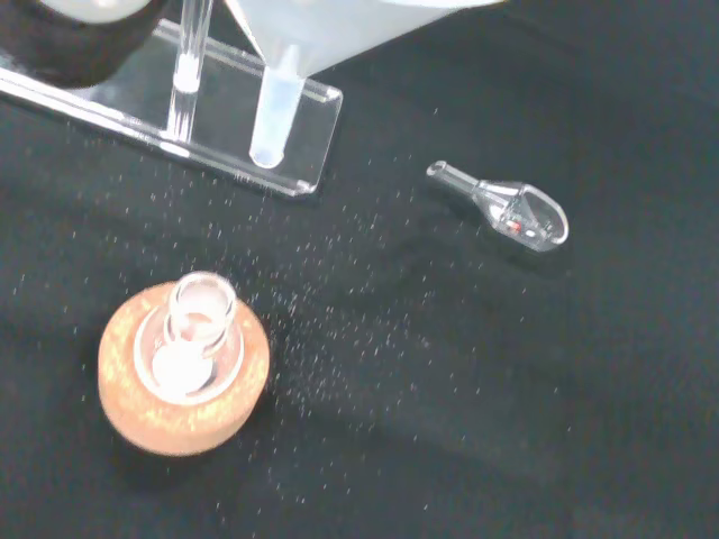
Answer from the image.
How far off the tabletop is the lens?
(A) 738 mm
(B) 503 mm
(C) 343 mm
(C) 343 mm

